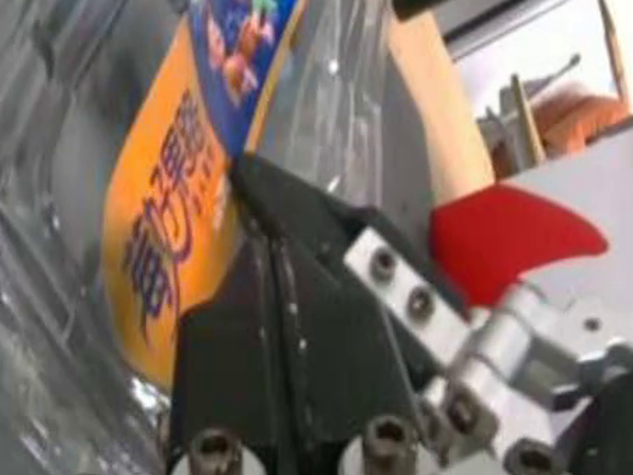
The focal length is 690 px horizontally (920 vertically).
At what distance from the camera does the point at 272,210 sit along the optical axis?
0.173m

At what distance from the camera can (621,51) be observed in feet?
10.158

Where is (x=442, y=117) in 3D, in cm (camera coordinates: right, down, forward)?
(11.3, -8.3, 65.6)

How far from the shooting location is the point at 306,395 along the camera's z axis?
0.345 ft

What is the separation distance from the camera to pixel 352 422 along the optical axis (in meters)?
0.102

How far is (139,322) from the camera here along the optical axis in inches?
5.84

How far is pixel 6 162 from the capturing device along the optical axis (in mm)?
129

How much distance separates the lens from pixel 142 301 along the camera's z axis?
149mm

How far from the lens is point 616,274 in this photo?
0.390m

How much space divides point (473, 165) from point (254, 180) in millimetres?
592

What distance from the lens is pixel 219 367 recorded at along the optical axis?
0.363 ft

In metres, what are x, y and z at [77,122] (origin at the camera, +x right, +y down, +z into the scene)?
(-0.054, -0.019, 0.148)

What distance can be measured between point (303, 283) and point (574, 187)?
33.0 centimetres

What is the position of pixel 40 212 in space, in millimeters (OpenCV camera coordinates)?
(-57, -4, 133)

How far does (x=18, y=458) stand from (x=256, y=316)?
56 millimetres
